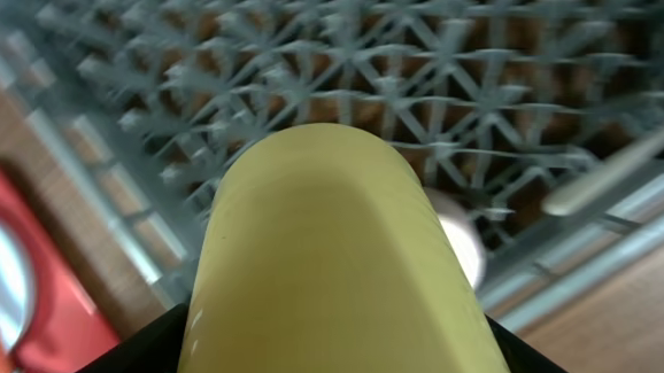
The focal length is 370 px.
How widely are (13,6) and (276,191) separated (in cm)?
41.7

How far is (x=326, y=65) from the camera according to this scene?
1.031 ft

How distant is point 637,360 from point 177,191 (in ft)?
1.386

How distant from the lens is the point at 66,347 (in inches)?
16.28

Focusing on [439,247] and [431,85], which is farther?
[431,85]

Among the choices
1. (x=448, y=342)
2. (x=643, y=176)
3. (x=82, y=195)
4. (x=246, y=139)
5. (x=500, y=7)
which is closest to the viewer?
(x=448, y=342)

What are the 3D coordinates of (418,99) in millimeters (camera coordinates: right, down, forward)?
(70, -71, 304)

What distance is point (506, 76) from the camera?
0.293m

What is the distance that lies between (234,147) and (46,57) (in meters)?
0.188

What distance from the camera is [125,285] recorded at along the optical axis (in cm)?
39.2

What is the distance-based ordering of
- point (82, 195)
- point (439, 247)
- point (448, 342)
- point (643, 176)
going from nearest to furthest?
1. point (448, 342)
2. point (439, 247)
3. point (643, 176)
4. point (82, 195)

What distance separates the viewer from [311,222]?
0.073 m

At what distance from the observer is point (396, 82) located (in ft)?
1.006

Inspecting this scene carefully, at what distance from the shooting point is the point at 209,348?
0.061 m

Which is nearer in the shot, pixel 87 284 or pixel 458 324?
pixel 458 324

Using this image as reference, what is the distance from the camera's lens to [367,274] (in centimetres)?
6.5

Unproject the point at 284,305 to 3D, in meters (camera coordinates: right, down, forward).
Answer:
(-0.008, 0.019, 0.060)

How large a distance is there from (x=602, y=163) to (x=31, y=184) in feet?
1.807

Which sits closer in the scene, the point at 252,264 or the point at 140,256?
the point at 252,264

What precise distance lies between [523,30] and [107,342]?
1.651 ft

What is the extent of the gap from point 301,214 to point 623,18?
1.064ft

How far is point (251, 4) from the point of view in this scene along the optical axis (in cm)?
31.7

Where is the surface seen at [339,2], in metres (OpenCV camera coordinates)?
(0.006, -0.148, 0.300)
